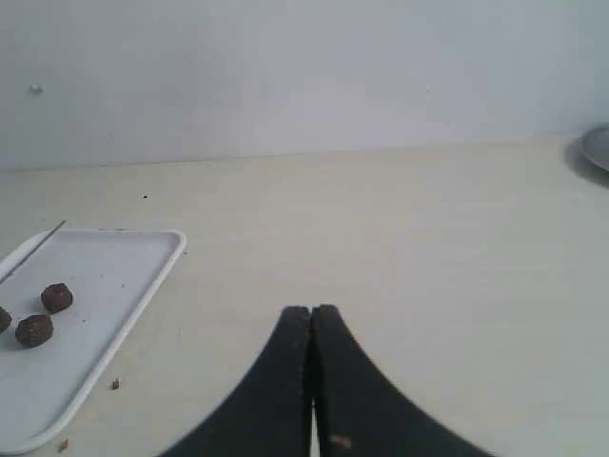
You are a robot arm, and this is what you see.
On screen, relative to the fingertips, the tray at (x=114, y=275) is higher.
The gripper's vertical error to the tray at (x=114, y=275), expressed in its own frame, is 5.9 inches down.
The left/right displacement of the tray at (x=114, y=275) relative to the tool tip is 7.3 inches left.
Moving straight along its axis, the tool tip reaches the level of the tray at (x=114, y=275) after 12.4 inches.
